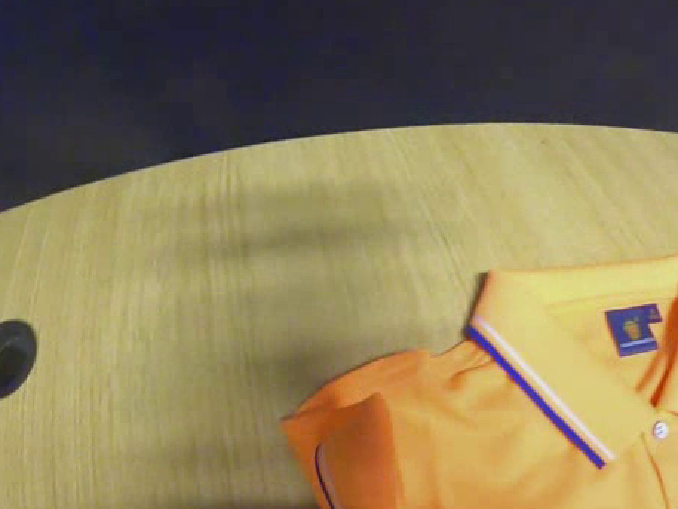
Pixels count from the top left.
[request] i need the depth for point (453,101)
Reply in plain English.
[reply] 316 mm or so.
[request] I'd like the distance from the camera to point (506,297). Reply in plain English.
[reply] About 238 mm from the camera.
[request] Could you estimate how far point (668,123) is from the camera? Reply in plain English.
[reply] 346 mm, roughly.
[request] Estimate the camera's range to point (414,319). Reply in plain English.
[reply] The depth is 243 mm.
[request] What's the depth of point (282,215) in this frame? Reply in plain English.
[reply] Roughly 292 mm from the viewpoint.
